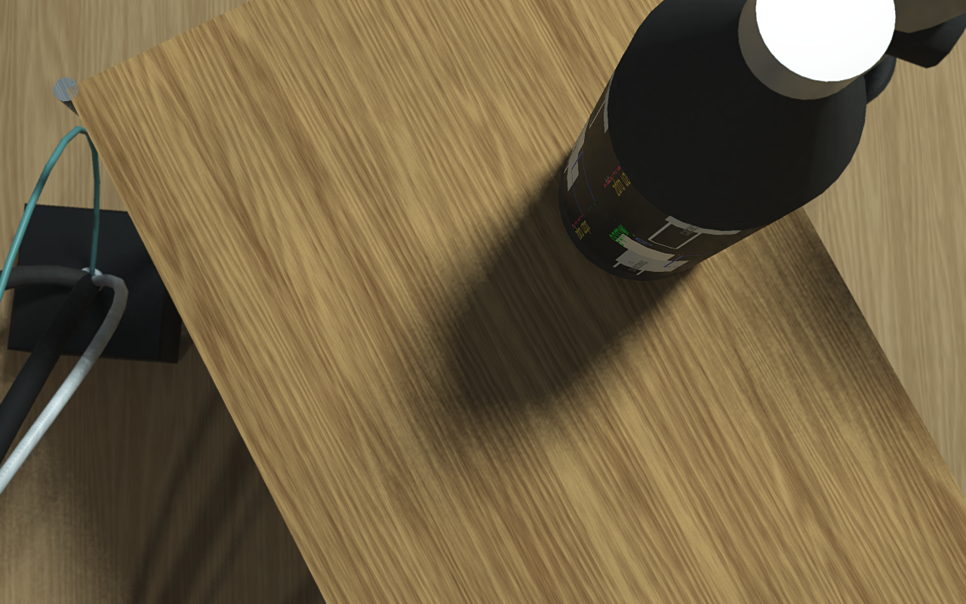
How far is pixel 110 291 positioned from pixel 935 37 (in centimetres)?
52.4

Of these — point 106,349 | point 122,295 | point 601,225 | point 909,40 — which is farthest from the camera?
point 106,349

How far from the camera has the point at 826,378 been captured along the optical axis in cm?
40.2

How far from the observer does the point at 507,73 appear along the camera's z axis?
0.409 meters

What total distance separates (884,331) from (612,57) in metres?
0.407

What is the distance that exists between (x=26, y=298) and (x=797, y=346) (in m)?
0.480

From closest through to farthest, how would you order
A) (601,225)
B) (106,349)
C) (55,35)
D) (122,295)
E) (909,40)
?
(601,225) < (122,295) < (909,40) < (106,349) < (55,35)

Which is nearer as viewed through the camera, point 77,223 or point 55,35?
point 77,223

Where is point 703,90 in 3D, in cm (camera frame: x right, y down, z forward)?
(5.3, -5.1, 24.8)

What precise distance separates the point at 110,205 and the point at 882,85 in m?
0.538

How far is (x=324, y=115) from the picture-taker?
0.403m

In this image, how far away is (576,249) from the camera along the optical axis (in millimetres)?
403

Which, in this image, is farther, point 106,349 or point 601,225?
point 106,349

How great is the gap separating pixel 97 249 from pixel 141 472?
15.2 centimetres

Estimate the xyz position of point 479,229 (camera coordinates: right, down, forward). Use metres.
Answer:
(-0.001, -0.028, 0.402)

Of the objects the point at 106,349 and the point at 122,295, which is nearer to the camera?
the point at 122,295

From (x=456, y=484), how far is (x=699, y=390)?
0.101 metres

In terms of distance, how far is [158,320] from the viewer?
652 mm

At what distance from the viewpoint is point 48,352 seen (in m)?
0.561

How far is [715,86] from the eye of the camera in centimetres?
24.5

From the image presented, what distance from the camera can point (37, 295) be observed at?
0.650 meters

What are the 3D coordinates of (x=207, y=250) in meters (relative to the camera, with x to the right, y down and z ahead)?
(-0.106, -0.020, 0.395)

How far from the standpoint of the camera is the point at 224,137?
1.313 feet
